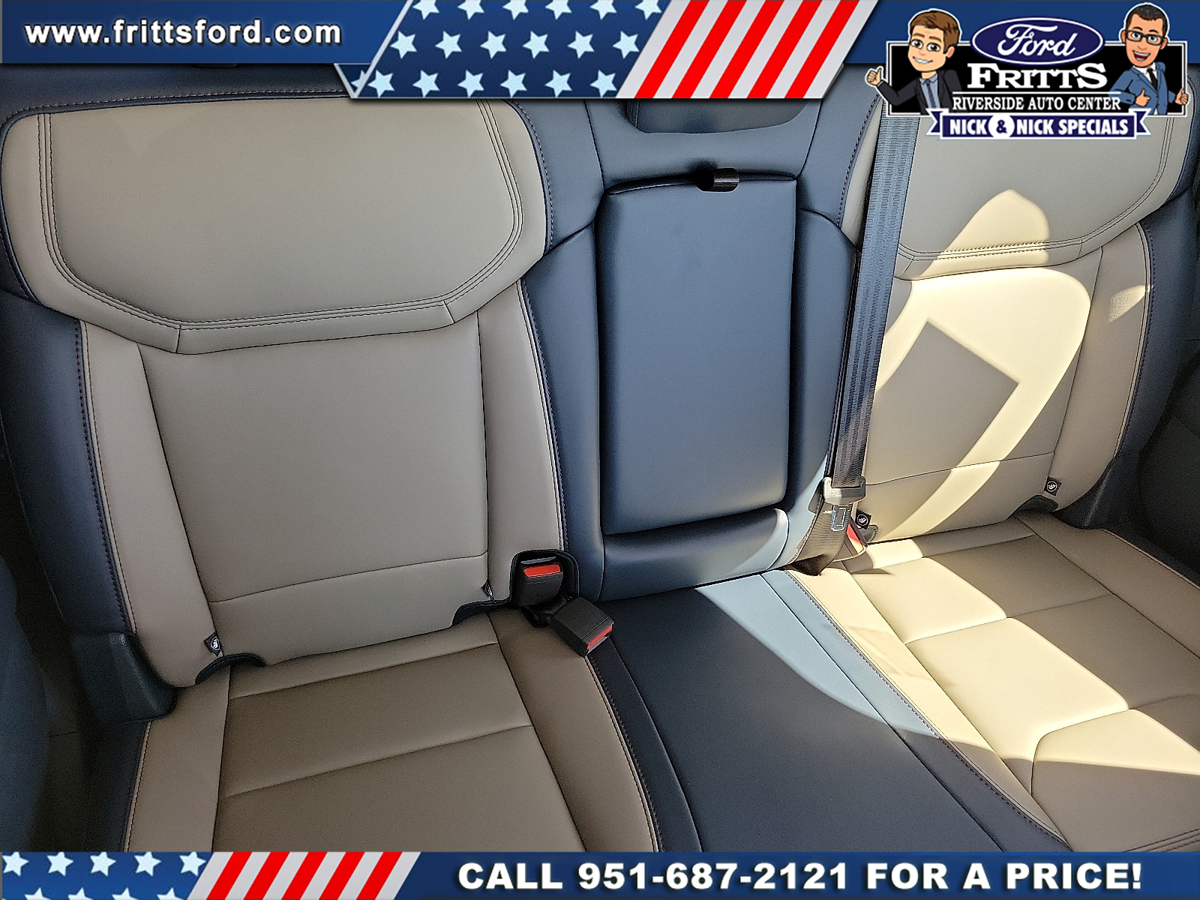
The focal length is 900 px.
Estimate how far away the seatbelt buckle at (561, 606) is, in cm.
96.8
